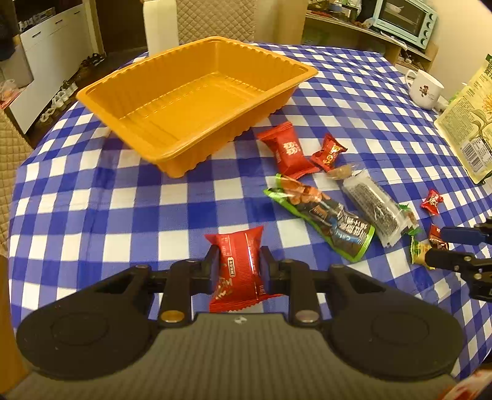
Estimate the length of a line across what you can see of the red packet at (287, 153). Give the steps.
True size: about 6.2 cm
Endpoints: (273, 128), (301, 176)
Apparent size = sqrt((301 - 273)^2 + (176 - 128)^2) = 56 px
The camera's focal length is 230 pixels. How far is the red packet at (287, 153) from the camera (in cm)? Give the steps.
Distance from the camera = focal length * true size / apparent size = 230 * 6.2 / 56 = 25.5 cm
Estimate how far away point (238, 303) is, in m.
0.138
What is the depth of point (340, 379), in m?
0.034
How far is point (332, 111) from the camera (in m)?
0.331
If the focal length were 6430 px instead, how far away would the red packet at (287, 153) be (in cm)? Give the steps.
Distance from the camera = focal length * true size / apparent size = 6430 * 6.2 / 56 = 711.9 cm
